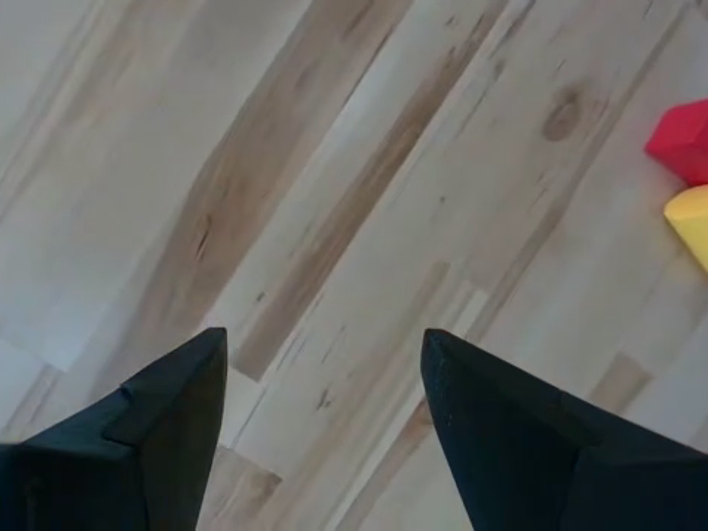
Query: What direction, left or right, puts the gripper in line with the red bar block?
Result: Right for the red bar block.
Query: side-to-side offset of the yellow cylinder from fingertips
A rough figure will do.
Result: Approximately 9 in right.
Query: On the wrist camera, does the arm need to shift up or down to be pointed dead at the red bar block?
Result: Up, as the camera sees it.
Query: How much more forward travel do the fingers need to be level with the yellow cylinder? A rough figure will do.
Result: Around 7 in to go.
